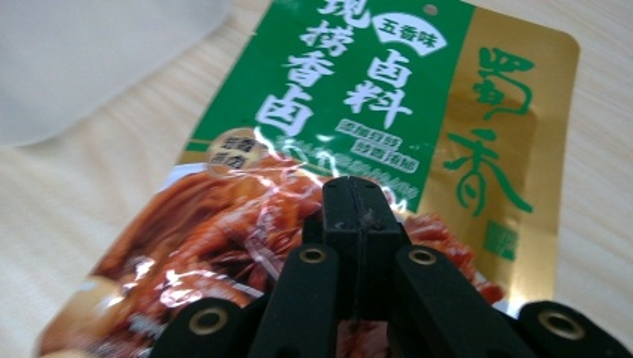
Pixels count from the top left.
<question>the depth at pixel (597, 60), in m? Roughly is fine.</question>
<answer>0.19 metres</answer>
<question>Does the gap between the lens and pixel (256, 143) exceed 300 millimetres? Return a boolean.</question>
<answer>false</answer>
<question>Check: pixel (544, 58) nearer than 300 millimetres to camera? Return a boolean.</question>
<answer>true</answer>
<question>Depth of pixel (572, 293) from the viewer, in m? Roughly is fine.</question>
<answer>0.13 metres</answer>
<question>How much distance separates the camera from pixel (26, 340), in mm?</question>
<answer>114 millimetres</answer>
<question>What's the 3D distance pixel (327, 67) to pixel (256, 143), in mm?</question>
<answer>57 millimetres</answer>
